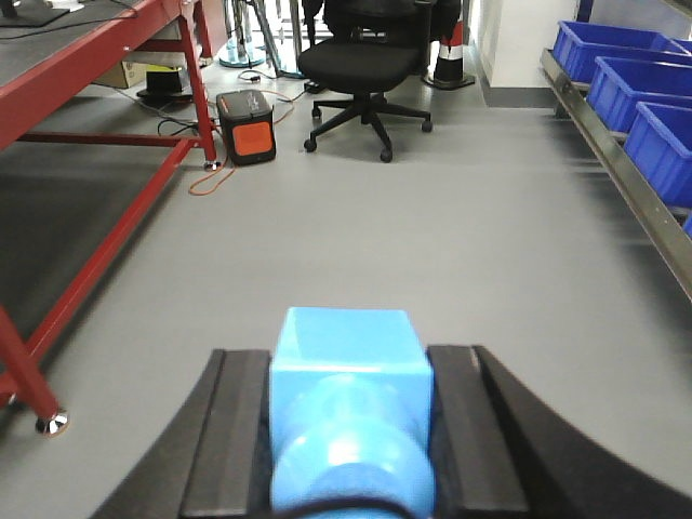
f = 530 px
What depth does the camera see pixel 349,135 at?
[A] 5012 mm [B] 17989 mm [C] 2646 mm [D] 9496 mm
[C] 2646 mm
The floor near 238,222: how much farther than the blue block near 353,357?
[A] 1991 mm [B] 3825 mm
[A] 1991 mm
please estimate depth for pixel 298,413
[A] 9 mm [B] 20 mm [C] 92 mm [D] 42 mm
[C] 92 mm
Pixel 226,220 or pixel 255,502, farther from camera?
[A] pixel 255,502 [B] pixel 226,220
[B] pixel 226,220
Is pixel 236,461 farther from the camera than pixel 65,280, or is it the other way around?
[A] pixel 236,461 [B] pixel 65,280
[B] pixel 65,280
